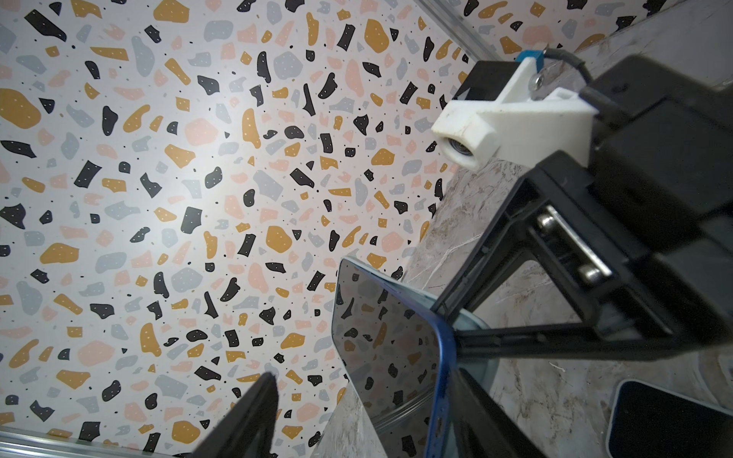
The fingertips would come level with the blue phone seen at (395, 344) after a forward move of 3.3 cm.
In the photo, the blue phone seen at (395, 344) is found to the right of the gripper.
